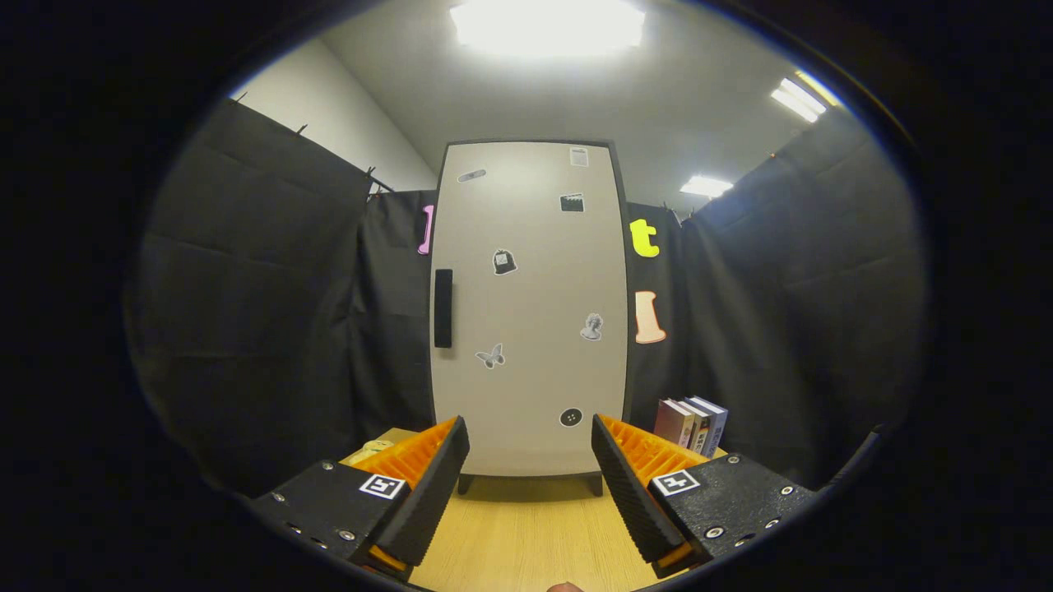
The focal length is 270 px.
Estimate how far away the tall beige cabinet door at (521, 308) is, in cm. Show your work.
Actual size: about 34.9 cm
Edge pixels: (430, 308), (628, 308)
Size in pixels = 628 - 430 = 198 px
Distance = focal length * actual size / size in pixels = 270 * 34.9 / 198 = 47.6 cm
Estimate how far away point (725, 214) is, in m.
1.010
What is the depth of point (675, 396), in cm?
116.4
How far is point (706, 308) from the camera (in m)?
1.162
